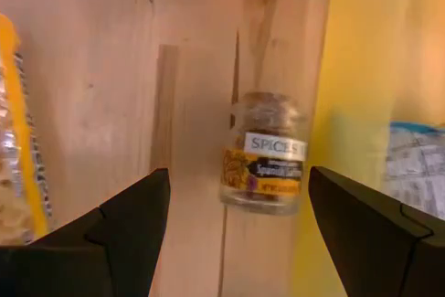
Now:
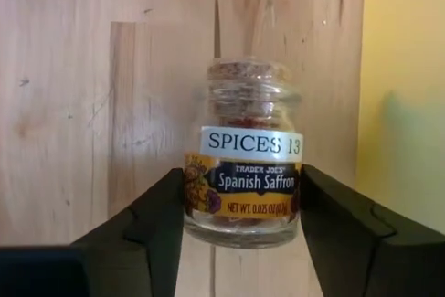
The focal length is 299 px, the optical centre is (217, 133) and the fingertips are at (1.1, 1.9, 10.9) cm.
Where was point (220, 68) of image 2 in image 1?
[257, 95]
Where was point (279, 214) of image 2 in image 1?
[292, 193]
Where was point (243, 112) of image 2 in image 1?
[272, 126]
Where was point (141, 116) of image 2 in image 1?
[178, 115]
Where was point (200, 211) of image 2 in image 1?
[239, 189]
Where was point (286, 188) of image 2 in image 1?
[297, 177]
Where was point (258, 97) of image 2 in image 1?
[282, 116]
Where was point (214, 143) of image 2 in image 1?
[255, 144]
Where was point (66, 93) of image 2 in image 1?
[122, 96]
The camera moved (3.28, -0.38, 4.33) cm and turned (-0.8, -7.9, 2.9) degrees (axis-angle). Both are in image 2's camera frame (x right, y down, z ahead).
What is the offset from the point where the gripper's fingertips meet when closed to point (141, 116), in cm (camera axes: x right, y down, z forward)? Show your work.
Same point in image 1: (178, 115)
Lens distortion: small
With the camera's turn undone = (178, 115) rotated by (0.8, 7.9, -2.9) degrees = (218, 112)
Disparity in x = 218 − 141 = 77 px
Pixels from centre = 218 − 217 = 1 px
Depth = (focal length × move right − pixels from centre × move ahead) ÷ disparity = (299 × 3.28 − 1 × 4.33) ÷ 77 = (980.72 − 4.33) ÷ 77 = 976.39 ÷ 77 = 12.7 cm
Right of the camera = (x − centre x) × depth ÷ focal length = (141 − 217) × 12.7 ÷ 299 = -3.2 cm
Down from the camera = (y − centre y) × depth ÷ focal length = (116 − 133) × 12.7 ÷ 299 = -0.7 cm
Offset = (right, down, depth) − fingertips = (-3.2, -0.7, 12.7) − (1.1, 1.9, 10.9) = (-4.3, -2.6, 1.8) cm
Between the fingers? no
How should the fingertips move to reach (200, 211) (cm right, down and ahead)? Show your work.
Same point in image 1: (239, 189)
Lens distortion: small
With the camera's turn undone = (239, 189) rotated by (0.8, 7.9, -2.9) degrees = (284, 184)
Disparity in x = 284 − 200 = 84 px
Pixels from centre = 284 − 217 = 67 px
Depth = (focal length × move right − pixels from centre × move ahead) ÷ disparity = (299 × 3.28 − 67 × 4.33) ÷ 84 = (980.72 − 290.11) ÷ 84 = 690.61 ÷ 84 = 8.2 cm
Right of the camera = (x − centre x) × depth ÷ focal length = (200 − 217) × 8.2 ÷ 299 = -0.5 cm
Down from the camera = (y − centre y) × depth ÷ focal length = (211 − 133) × 8.2 ÷ 299 = 2.1 cm
Offset = (right, down, depth) − fingertips = (-0.5, 2.1, 8.2) − (1.1, 1.9, 10.9) = (-1.6, 0.2, -2.7) cm
Between the fingers? maybe
